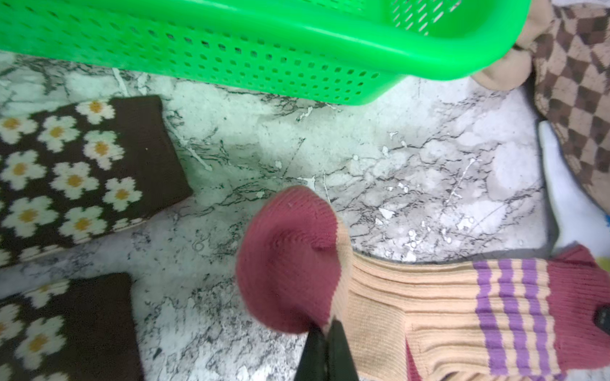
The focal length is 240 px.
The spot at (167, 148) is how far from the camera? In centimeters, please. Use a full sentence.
Seen from the camera, the spot at (167, 148) lies at a depth of 15.2 centimeters.

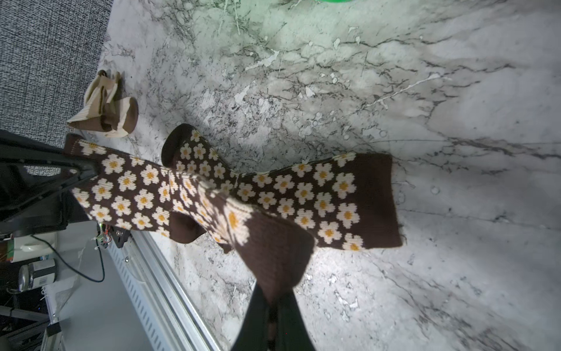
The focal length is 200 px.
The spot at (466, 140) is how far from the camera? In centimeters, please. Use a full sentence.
Seen from the camera, the spot at (466, 140) lies at a depth of 13.9 centimeters.

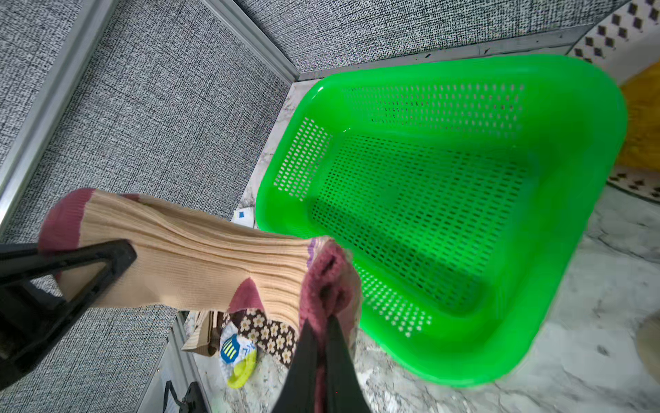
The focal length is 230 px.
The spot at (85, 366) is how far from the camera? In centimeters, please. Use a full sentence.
Seen from the camera, the spot at (85, 366) lies at a depth of 57.1 centimeters.

